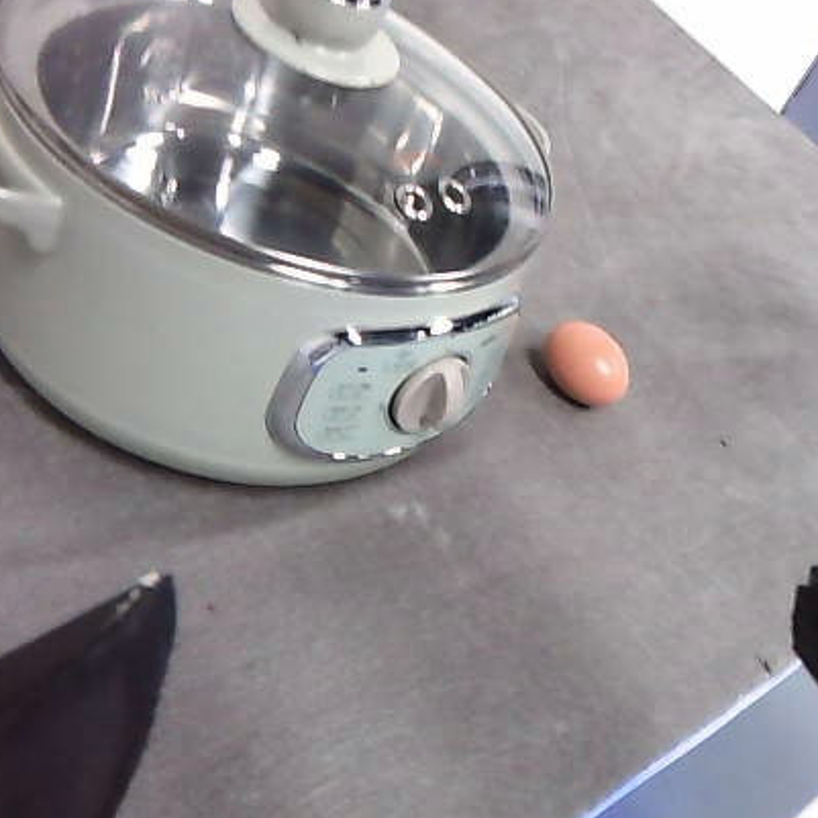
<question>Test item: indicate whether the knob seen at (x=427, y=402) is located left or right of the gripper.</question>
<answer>left</answer>
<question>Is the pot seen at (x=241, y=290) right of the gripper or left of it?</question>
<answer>left</answer>
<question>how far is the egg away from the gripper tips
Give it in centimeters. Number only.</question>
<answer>42.4</answer>
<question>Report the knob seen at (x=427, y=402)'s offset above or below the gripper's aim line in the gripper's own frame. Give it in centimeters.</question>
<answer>6.1 down</answer>
